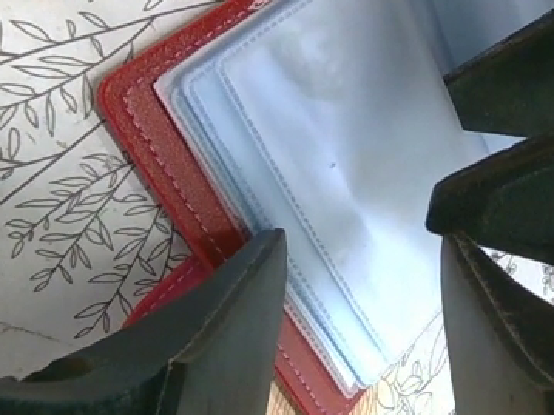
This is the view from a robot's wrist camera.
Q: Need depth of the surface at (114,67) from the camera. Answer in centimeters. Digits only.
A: 13.4
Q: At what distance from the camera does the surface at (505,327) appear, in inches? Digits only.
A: 3.4
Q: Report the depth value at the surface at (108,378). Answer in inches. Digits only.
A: 2.9
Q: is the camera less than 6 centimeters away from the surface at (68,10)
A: no
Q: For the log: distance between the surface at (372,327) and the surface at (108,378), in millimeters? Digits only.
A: 108
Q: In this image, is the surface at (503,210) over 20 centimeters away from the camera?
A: no
